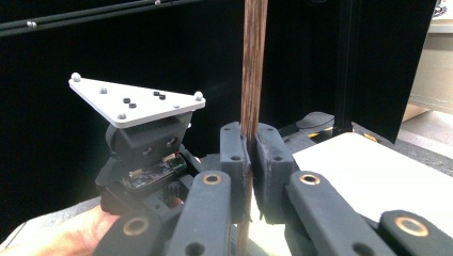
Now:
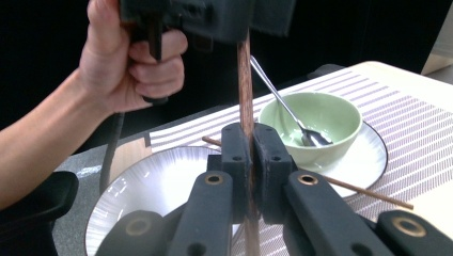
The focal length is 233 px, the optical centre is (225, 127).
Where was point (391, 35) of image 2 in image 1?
[370, 89]
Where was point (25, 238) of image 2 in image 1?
out of view
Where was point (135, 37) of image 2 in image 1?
hidden
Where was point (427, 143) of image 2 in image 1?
hidden
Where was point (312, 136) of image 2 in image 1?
hidden
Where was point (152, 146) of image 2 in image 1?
hidden
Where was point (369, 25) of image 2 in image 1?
[349, 78]
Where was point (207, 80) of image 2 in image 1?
[200, 131]
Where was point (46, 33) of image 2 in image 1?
[46, 96]
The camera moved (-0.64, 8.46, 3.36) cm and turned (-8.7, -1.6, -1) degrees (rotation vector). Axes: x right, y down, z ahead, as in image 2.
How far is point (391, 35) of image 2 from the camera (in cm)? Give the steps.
Match in image 1: (370, 89)
Lens distortion: small
Without the rotation = (370, 89) rotated by (8.7, 1.6, 1) degrees = (386, 53)
Parallax in y = 53 - 35 = 18 px
Pixels from centre = 53 - 127 = -74 px
Depth = (focal length * move down - pixels from centre * move ahead) / parallax = (233 * 8.46 - (-74) * 3.36) / 18 = (1971.18 - (-248.64)) / 18 = 2219.82 / 18 = 123.3 cm
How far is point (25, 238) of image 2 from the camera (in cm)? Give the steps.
Match in image 1: out of view, so can't triangulate
Estimated depth ≈ 29.8 cm
